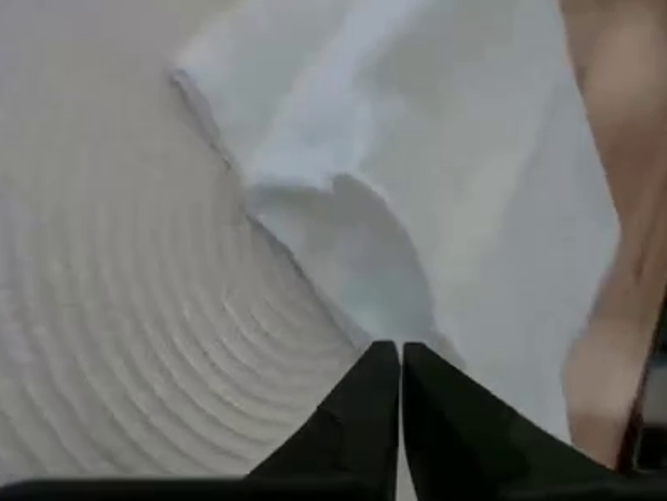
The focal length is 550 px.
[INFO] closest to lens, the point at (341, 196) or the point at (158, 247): the point at (158, 247)
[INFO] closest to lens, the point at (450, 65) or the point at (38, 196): the point at (38, 196)
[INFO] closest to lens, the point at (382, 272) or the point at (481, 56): the point at (382, 272)
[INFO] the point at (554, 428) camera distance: 11.6in
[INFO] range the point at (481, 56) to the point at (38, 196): 7.9in
